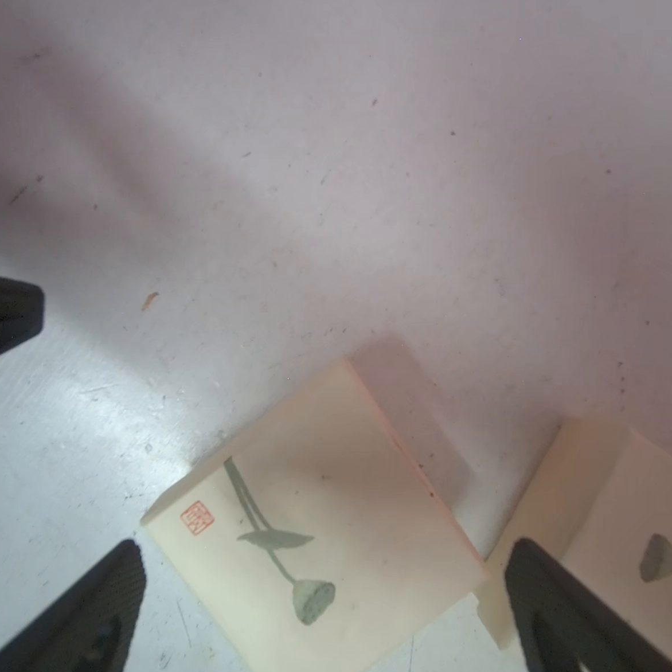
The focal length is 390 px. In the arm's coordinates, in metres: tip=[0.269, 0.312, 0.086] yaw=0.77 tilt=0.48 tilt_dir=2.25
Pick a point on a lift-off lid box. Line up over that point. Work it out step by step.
Lift-off lid box: pixel (314, 523)
Spot straight below the gripper: (323, 502)
Gap right in the picture ≈ -0.003 m
Gap up in the picture ≈ -0.007 m
Picture right, in the arm's axes = (cos(yaw), sin(yaw)) = (cos(0.77), sin(0.77)) = (0.718, 0.696)
Picture up, in the arm's axes = (-sin(yaw), cos(yaw)) = (-0.696, 0.718)
Move = gap right · picture right + gap up · picture up = -0.003 · (0.718, 0.696) + (-0.007) · (-0.696, 0.718) = (0.003, -0.007) m
Target = tip + move = (0.269, 0.312) + (0.003, -0.007) = (0.272, 0.305) m
Distance to move = √(0.003² + (-0.007)²) = 0.008 m
Lined up to begin with (within 0.02 m)? 0.008 < 0.02, so yes
